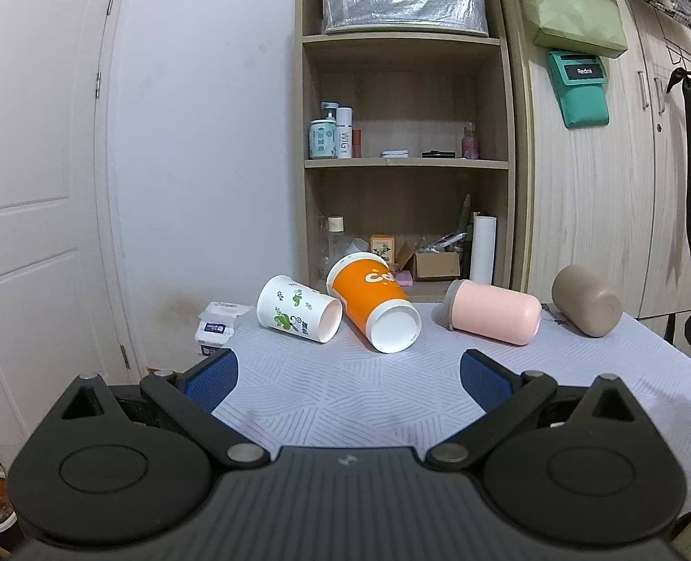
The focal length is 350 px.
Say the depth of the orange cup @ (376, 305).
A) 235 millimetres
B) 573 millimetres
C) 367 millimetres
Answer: C
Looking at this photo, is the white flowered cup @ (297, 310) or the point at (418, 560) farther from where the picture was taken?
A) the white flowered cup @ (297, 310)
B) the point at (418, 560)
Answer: A
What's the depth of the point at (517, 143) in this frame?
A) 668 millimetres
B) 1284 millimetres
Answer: A
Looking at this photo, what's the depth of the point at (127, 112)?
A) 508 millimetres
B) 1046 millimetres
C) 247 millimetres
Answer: B
